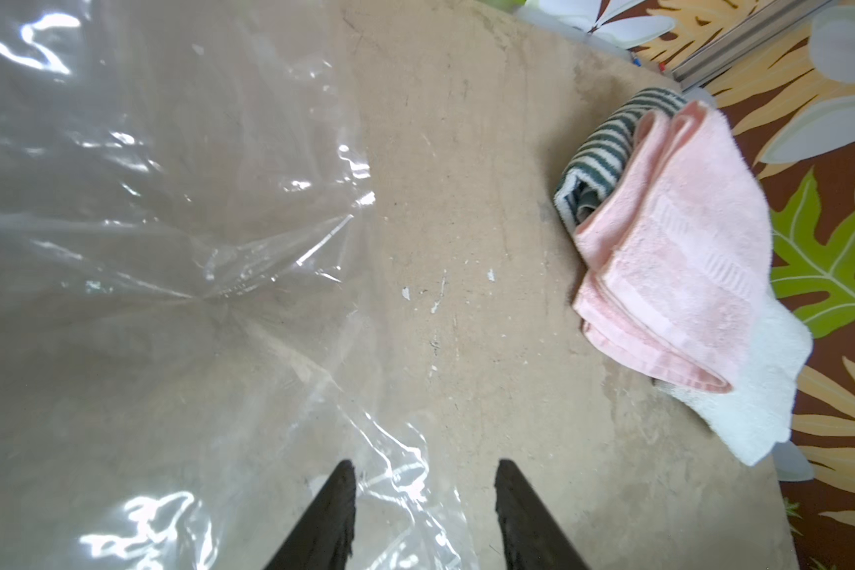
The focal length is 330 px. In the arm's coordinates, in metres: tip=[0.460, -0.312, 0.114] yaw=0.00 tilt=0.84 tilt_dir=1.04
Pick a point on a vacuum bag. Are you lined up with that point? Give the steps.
Vacuum bag: pixel (164, 206)
Where the gripper would land, going straight down: (341, 431)
Error right in the picture ≈ -0.090 m
Error up in the picture ≈ 0.101 m
Picture right, in the arm's axes = (cos(yaw), sin(yaw)) = (cos(0.00), sin(0.00)) = (1.000, 0.000)
Picture up, in the arm's axes = (-sin(yaw), cos(yaw)) = (0.000, 1.000)
Move = error right × picture right + error up × picture up = -0.090 × (1.000, 0.000) + 0.101 × (0.000, 1.000) = (-0.090, 0.101) m
New position = tip + move = (0.460, -0.312) + (-0.090, 0.101) = (0.370, -0.211) m
Distance to move = √((-0.090)² + 0.101²) = 0.135 m
Lined up (within 0.02 m)? 0.135 ≥ 0.02, so no
